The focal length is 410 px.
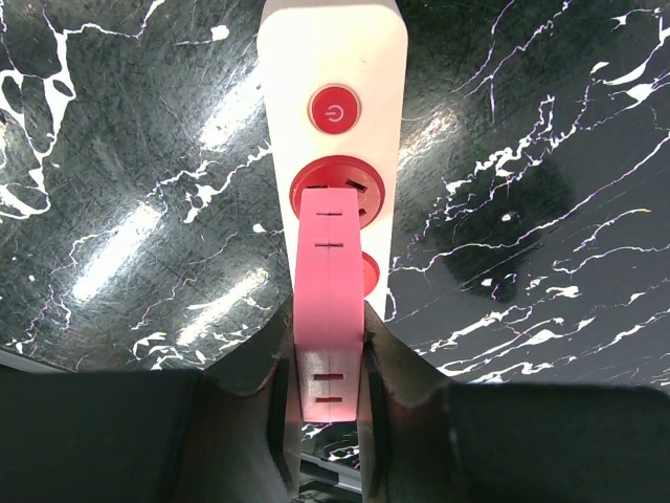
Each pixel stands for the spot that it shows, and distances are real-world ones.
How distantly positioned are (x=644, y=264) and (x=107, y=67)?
0.290 metres

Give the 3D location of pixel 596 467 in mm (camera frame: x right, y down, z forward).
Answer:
(19, 16, 30)

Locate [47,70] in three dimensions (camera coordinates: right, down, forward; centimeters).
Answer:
(-10.7, -6.9, 15.0)

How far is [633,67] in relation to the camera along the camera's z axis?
158mm

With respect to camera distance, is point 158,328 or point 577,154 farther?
point 158,328

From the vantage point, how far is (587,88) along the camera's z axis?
16.3cm

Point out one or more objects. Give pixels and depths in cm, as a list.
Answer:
- red power button [335,110]: 13.3 cm
- plug [329,303]: 9.6 cm
- cream power strip [333,63]: 12.4 cm

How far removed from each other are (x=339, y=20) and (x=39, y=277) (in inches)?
8.38

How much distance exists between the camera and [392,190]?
0.159 meters

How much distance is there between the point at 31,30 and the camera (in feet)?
0.462

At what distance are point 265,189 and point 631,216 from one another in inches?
7.44

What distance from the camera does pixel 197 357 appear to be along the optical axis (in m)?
0.284

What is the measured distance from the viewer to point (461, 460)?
0.039 meters

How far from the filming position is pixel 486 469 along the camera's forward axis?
3.4cm

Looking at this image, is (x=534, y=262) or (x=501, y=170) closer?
(x=501, y=170)

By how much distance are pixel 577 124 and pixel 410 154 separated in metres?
0.072

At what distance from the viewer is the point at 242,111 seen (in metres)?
0.164

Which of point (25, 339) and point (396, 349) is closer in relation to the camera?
point (396, 349)
